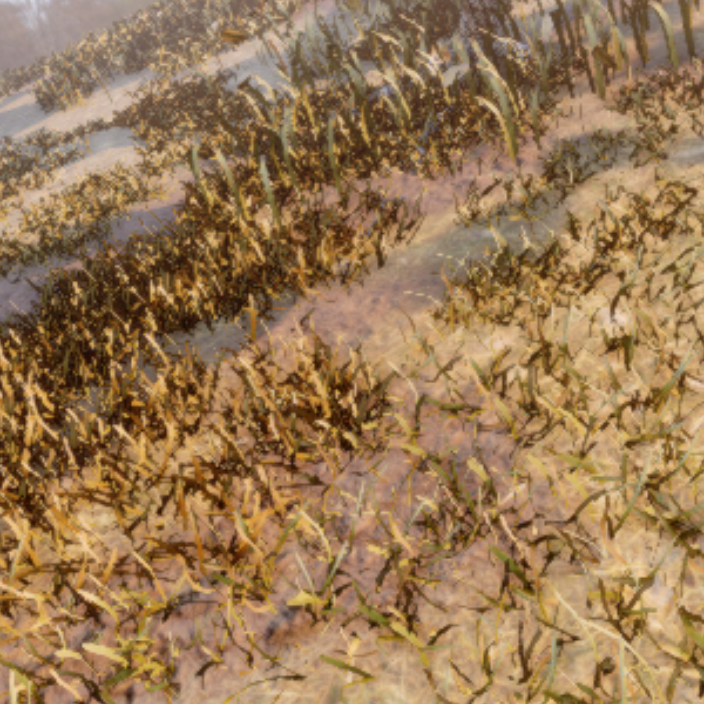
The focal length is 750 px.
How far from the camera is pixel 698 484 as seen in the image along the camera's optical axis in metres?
3.63

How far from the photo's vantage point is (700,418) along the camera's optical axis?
4000 mm

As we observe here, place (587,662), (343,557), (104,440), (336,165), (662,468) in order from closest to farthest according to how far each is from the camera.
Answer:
(587,662)
(662,468)
(343,557)
(104,440)
(336,165)

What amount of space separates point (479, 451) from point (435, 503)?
435 millimetres

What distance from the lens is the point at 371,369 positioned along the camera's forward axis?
17.3ft

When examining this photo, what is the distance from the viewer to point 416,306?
6.23 metres

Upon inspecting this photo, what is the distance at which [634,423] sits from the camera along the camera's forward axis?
4.15 meters

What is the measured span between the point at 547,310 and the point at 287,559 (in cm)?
252

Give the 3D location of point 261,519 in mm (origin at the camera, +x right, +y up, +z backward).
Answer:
(-483, -926, -4221)

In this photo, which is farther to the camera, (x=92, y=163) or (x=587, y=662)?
(x=92, y=163)

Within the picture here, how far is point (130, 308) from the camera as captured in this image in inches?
293

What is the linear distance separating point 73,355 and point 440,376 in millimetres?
3603

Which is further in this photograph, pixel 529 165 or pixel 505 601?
pixel 529 165

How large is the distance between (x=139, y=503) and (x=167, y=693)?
58.8 inches

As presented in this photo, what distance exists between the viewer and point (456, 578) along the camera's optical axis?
3.71 m

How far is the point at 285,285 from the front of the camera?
7372 mm

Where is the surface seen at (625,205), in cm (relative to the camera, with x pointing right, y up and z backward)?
(246, 131, -653)

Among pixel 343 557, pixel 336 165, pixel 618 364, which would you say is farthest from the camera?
pixel 336 165

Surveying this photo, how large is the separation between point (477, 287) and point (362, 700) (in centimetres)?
330

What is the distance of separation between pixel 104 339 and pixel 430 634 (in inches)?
200

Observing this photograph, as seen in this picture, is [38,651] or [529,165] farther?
[529,165]

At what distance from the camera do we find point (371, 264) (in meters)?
7.28

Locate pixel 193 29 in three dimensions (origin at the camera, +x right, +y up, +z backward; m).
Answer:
(-5.90, 12.29, -28.92)
